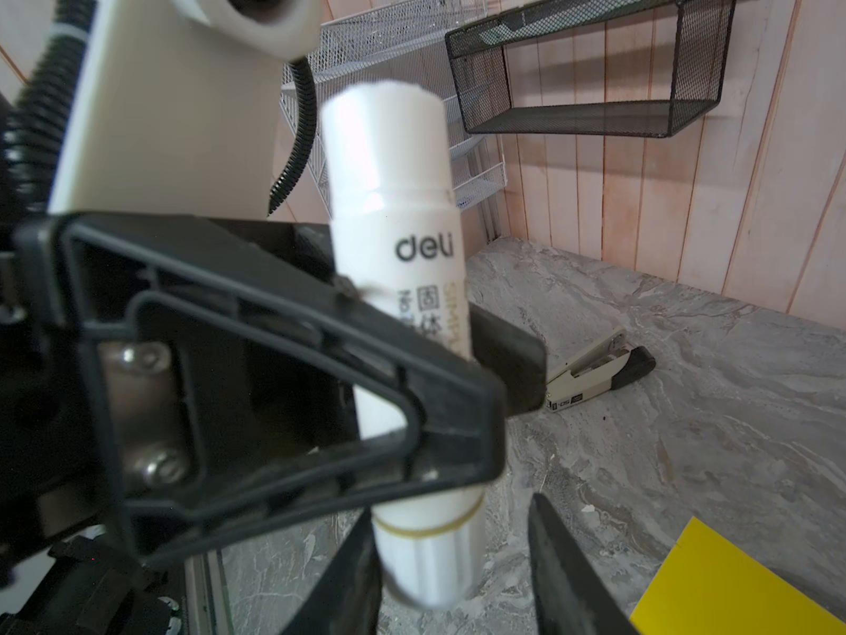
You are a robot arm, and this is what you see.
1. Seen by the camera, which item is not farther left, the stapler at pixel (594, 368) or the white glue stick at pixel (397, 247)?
the stapler
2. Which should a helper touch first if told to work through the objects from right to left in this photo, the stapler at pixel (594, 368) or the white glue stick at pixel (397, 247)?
the stapler
